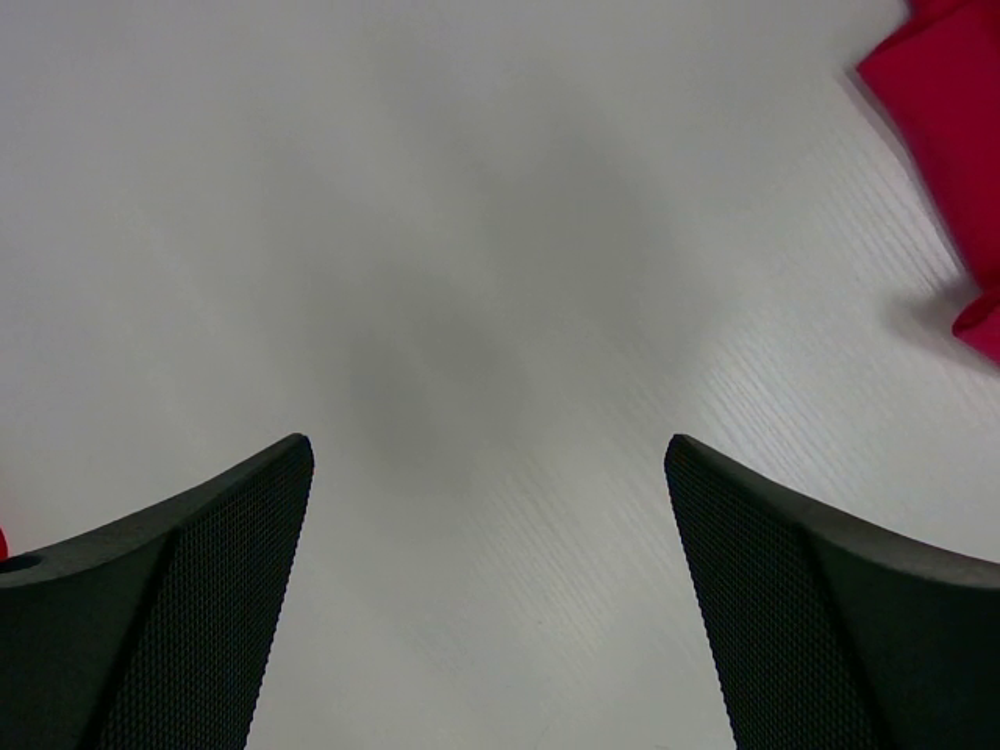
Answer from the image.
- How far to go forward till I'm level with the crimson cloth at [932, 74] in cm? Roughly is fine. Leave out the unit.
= 12
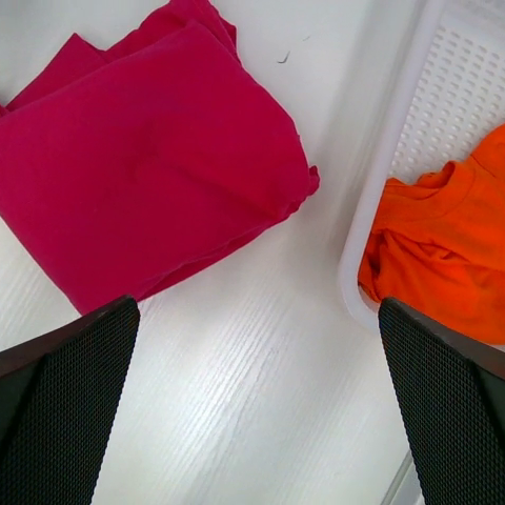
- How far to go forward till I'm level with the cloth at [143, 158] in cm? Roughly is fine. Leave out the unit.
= 17
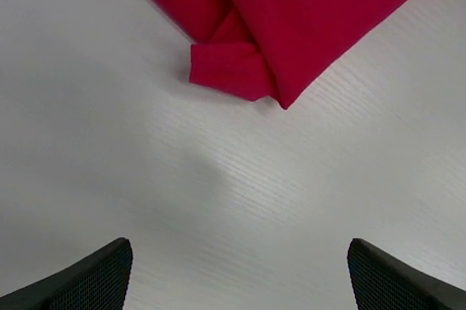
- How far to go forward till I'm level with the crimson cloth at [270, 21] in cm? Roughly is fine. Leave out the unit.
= 12
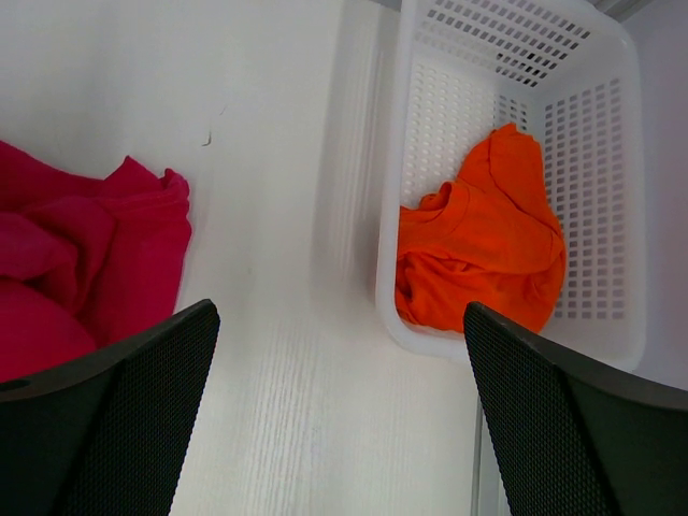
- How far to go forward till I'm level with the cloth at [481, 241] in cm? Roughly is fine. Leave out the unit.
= 17
